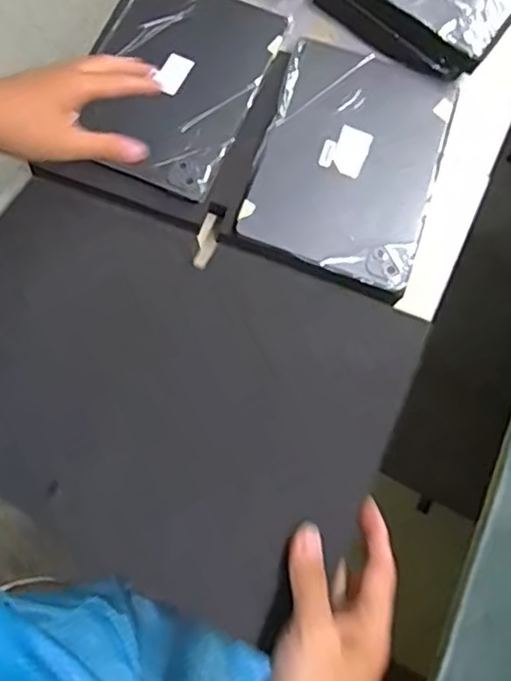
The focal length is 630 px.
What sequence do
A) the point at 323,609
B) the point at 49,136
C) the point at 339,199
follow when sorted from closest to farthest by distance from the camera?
the point at 323,609 → the point at 49,136 → the point at 339,199

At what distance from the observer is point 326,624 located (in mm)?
390

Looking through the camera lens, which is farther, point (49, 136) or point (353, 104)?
point (353, 104)

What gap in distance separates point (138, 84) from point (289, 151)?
190 millimetres

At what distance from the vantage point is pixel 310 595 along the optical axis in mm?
401

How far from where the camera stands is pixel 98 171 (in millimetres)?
585

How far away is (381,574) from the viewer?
0.428 metres

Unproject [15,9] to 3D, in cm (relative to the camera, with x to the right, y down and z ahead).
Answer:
(-60.3, -83.6, 145.0)

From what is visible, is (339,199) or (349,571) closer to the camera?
(349,571)

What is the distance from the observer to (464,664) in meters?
0.444

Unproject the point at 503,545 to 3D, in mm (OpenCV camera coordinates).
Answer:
(163, 134, 461)

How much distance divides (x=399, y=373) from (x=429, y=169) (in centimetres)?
26.3

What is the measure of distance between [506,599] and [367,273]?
11.06 inches

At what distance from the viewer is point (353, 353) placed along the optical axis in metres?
0.483

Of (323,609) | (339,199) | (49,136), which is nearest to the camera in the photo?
(323,609)

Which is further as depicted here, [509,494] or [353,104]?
[353,104]

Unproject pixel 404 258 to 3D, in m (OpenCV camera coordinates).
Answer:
(0.139, -0.081, 0.610)

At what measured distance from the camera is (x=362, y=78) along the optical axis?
657mm

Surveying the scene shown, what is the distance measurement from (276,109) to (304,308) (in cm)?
25.1

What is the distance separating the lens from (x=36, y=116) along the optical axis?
1.429ft

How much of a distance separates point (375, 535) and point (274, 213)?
0.995 feet

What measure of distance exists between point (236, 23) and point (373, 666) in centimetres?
59.8

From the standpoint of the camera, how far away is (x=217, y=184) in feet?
1.983
